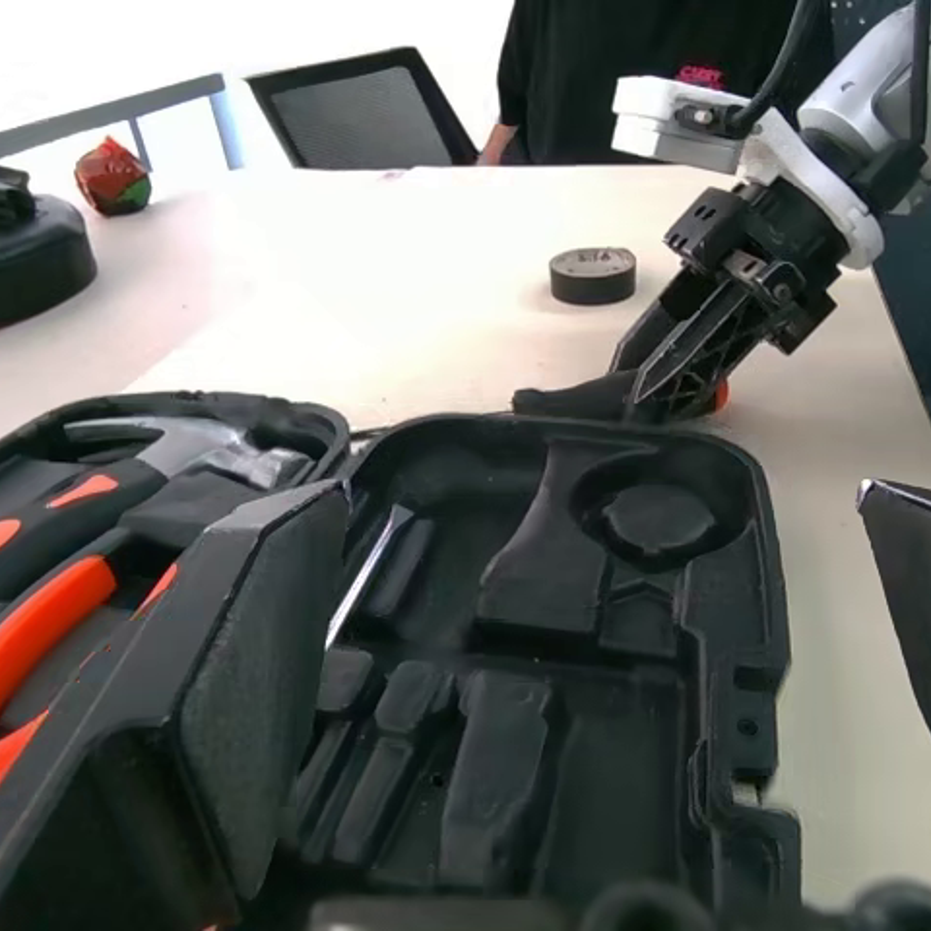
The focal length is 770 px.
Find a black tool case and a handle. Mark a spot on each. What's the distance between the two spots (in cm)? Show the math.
Black tool case: at (534, 716), depth ≈ 18.7 cm
Handle: at (47, 615), depth ≈ 22.1 cm
Difference across the image ≈ 14.3 cm
Depth difference = 22.1 − 18.7 = 3.4 cm
Distance = √(difference across the image² + depth difference²) = √(14.3² + 3.4²) = 14.7 cm
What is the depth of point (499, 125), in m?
1.091
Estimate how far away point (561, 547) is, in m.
0.236
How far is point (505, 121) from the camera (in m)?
1.080
